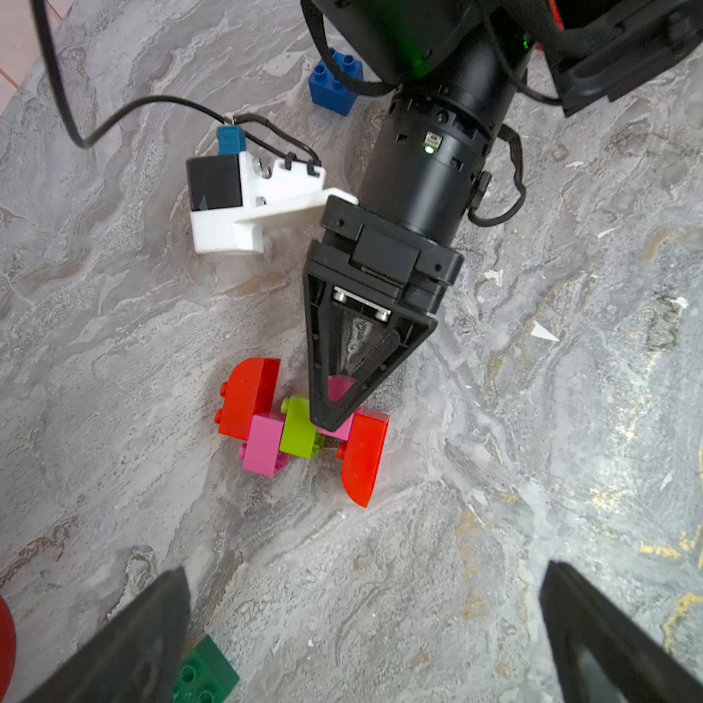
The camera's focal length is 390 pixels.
The TCP reaches the blue brick located at [331, 94] after a tool-frame translation of 2.6 cm to the left, 12.2 cm up and 29.3 cm forward.
